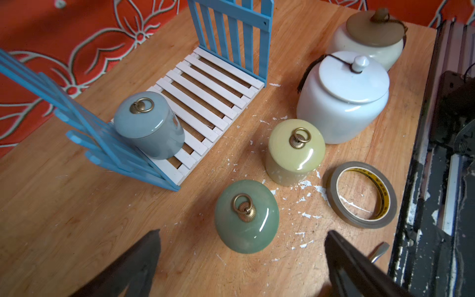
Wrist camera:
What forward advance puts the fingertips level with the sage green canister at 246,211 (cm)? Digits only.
7.5
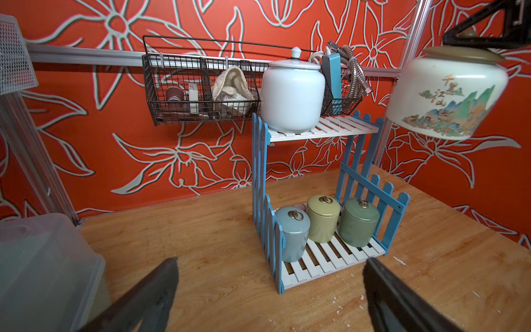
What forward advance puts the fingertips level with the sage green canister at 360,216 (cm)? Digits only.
26.8
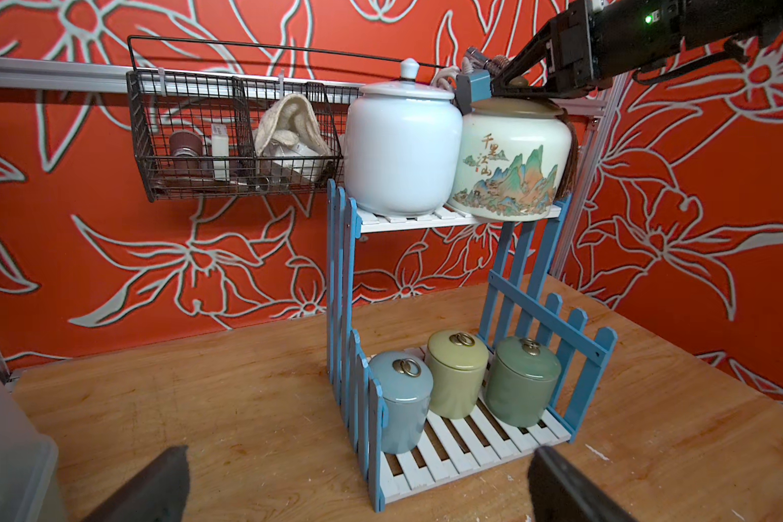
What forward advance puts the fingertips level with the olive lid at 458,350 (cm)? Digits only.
28.8
